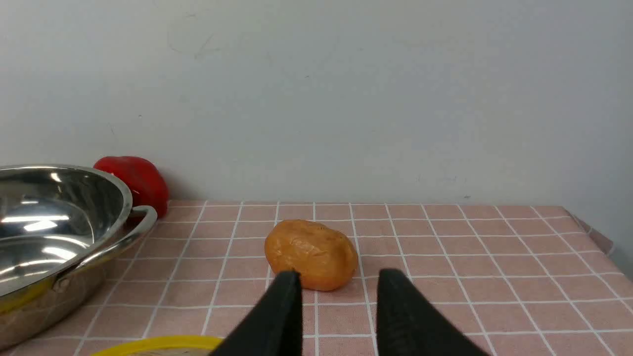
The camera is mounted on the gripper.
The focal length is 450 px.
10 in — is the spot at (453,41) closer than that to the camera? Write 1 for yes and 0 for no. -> 0
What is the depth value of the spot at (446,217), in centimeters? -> 57 cm
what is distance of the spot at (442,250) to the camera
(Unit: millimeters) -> 499 mm
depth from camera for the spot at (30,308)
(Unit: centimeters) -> 35 cm
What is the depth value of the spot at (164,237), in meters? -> 0.53 m
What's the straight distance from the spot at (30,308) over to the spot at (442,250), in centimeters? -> 39 cm
